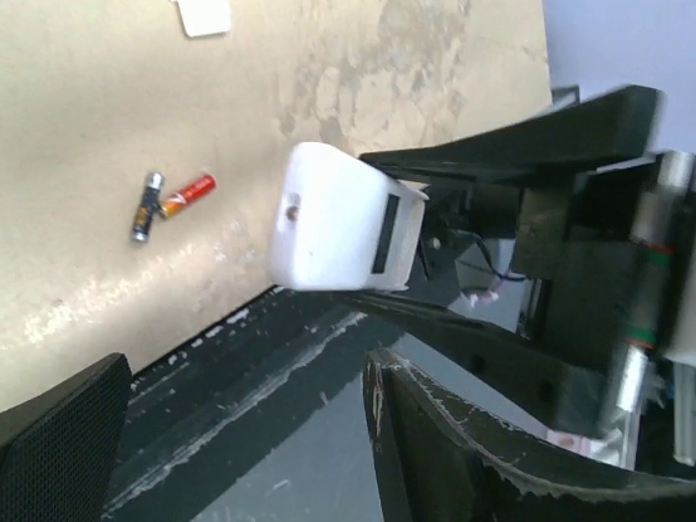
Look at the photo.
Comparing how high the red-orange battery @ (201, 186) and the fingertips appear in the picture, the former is higher.
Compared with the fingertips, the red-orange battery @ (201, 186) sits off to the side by 4.3 centimetres to the left.
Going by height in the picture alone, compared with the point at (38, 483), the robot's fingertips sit higher.
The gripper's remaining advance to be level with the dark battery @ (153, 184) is 17.1 centimetres.
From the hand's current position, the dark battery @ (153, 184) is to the left.
